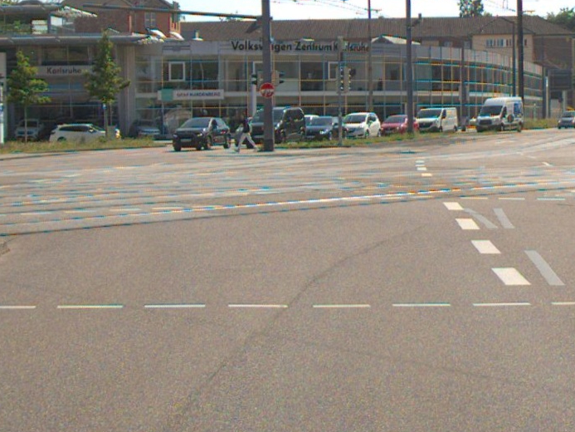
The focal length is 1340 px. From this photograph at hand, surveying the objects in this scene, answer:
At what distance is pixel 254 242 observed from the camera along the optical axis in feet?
55.4

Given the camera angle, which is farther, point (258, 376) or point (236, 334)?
point (236, 334)

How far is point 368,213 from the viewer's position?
2065 centimetres

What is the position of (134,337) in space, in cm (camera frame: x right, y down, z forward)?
(-108, 82, 969)

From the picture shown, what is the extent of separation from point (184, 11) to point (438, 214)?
122ft

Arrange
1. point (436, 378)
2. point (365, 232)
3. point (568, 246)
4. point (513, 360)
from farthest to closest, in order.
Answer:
point (365, 232) > point (568, 246) > point (513, 360) > point (436, 378)

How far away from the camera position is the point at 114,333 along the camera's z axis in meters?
9.87

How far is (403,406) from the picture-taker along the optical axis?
7324 millimetres

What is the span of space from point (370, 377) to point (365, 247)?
8.22m

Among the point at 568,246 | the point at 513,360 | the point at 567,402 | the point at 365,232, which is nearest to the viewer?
the point at 567,402

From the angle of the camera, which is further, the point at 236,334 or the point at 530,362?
the point at 236,334

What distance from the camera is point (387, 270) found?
14.0 meters

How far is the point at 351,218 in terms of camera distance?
20.1 m

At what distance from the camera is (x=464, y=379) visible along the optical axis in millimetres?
8097

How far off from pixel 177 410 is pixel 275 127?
48.6 m

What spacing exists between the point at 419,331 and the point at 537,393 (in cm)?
233

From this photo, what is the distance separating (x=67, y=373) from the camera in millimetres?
8299

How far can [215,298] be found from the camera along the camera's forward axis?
38.8 ft

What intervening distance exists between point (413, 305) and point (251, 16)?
45267mm

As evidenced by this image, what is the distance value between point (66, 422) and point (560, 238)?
1135 centimetres

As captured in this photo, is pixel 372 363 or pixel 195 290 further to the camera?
pixel 195 290

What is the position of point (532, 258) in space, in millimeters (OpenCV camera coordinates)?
(2766, 464, 15051)

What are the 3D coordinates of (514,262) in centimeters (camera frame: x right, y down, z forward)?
(249, 49, 1466)
